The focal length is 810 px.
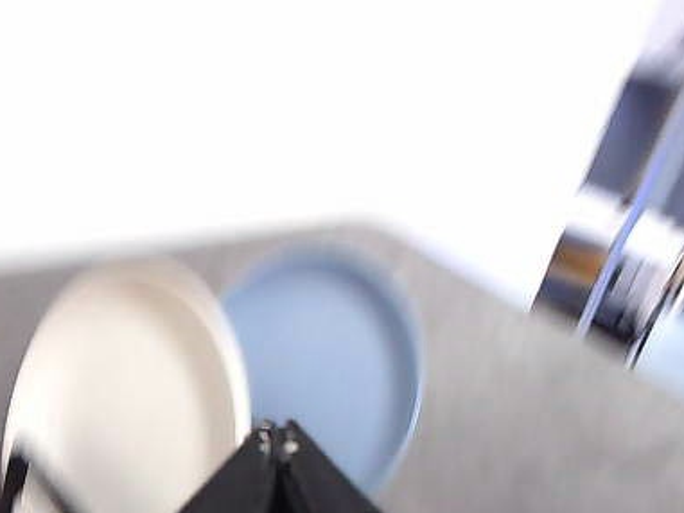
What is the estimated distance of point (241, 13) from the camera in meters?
0.856

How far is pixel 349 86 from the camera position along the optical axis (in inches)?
39.94

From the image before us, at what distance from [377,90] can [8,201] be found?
48.6 cm

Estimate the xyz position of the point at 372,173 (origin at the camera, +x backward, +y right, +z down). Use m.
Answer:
(-1.123, 0.041, -0.114)

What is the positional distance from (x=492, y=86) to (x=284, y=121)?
0.369 meters

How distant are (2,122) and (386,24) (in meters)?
0.481

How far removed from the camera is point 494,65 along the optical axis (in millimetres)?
1175

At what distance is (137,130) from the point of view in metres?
0.839

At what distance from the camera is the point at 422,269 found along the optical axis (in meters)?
1.066

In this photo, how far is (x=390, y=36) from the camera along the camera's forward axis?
3.347 ft

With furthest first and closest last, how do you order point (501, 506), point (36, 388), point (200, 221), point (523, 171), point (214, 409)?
point (523, 171), point (200, 221), point (501, 506), point (36, 388), point (214, 409)

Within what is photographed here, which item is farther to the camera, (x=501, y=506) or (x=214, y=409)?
(x=501, y=506)

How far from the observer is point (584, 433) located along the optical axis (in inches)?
31.93

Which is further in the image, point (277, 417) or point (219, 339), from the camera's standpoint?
point (277, 417)

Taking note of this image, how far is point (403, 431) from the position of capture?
51.8 centimetres

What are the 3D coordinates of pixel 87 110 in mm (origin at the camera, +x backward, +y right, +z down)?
(-790, -250, -144)

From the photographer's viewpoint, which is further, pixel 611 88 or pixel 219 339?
pixel 611 88

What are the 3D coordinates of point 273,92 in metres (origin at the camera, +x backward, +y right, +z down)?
(-0.940, -0.079, -0.189)

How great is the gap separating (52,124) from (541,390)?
0.560 metres

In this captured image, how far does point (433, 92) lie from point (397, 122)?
0.066 m

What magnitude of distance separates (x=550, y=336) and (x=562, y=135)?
1.665 ft

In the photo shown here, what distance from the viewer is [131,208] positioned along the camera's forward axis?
88.5cm

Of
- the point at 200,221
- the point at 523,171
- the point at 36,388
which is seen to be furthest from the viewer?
the point at 523,171
